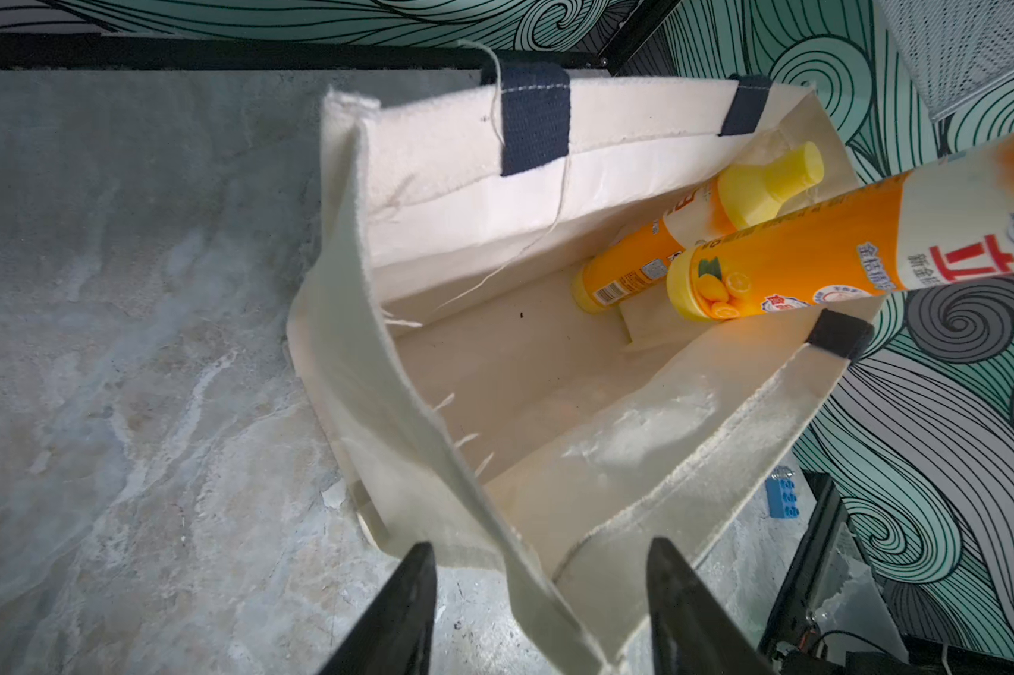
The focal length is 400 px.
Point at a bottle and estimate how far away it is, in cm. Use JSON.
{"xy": [744, 195], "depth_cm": 28.5}
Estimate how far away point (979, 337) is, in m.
0.48
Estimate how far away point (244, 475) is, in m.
0.25
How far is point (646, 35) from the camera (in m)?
0.61
